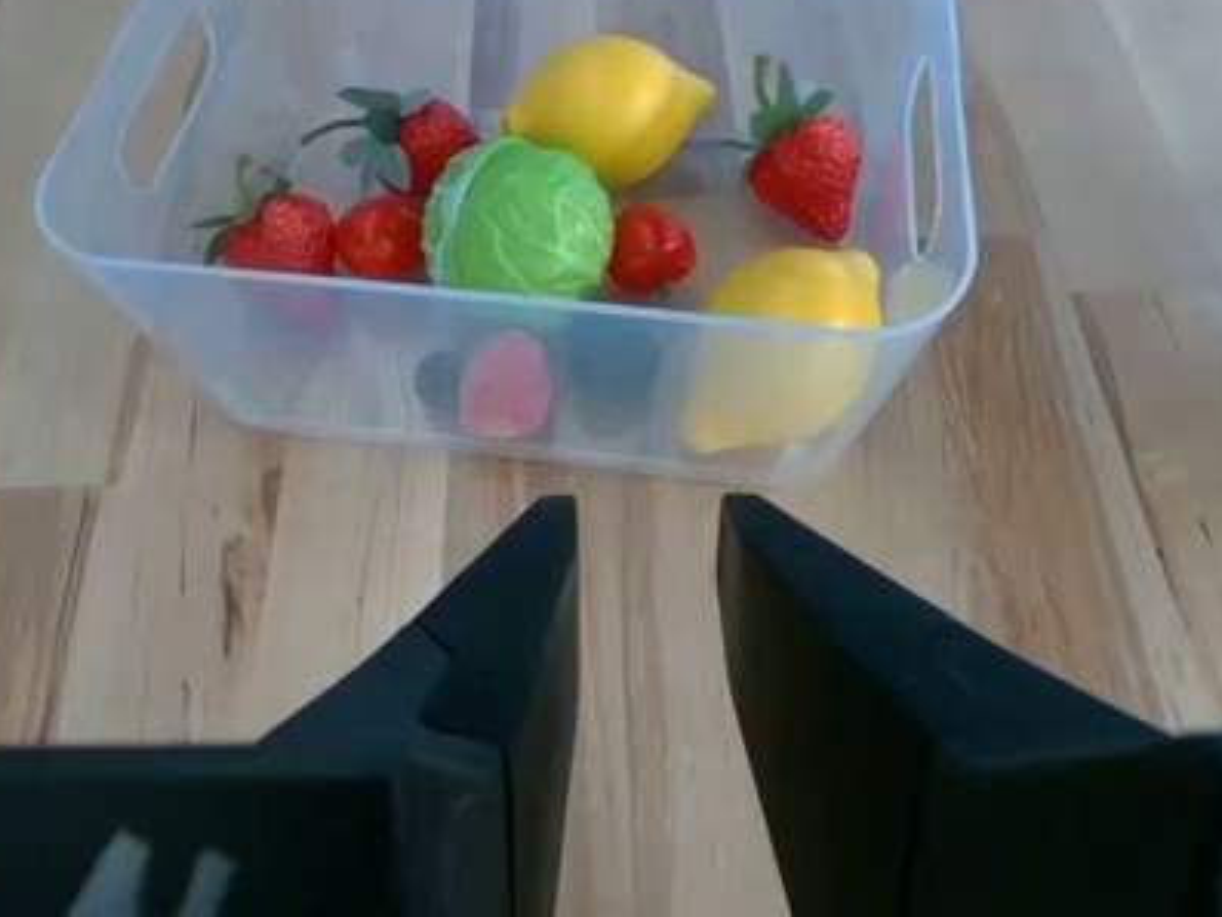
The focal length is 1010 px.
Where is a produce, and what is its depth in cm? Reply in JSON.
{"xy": [614, 103], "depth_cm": 28.0}
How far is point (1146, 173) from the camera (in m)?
0.311
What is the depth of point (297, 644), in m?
0.241
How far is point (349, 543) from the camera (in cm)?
25.5
